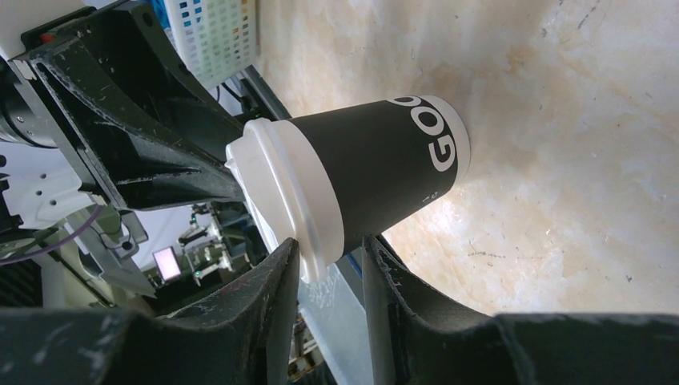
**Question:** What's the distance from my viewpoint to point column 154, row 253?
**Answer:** Roughly 310.0 centimetres from the viewpoint.

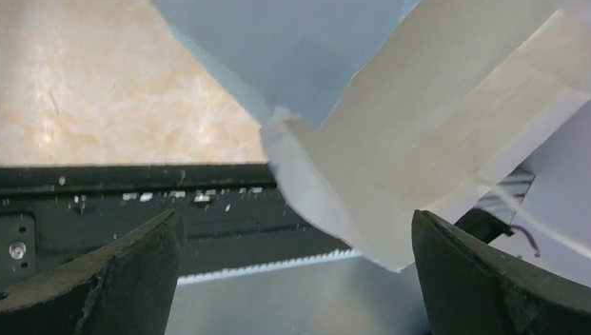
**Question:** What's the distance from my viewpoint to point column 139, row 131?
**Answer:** Roughly 38.9 centimetres from the viewpoint.

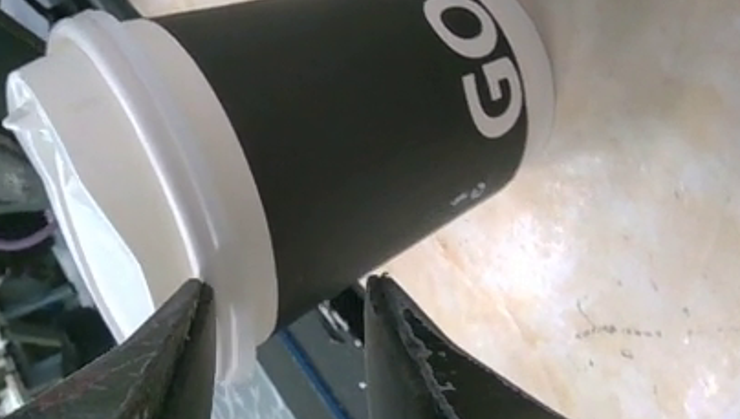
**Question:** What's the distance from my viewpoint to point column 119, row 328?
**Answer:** Roughly 18.2 centimetres from the viewpoint.

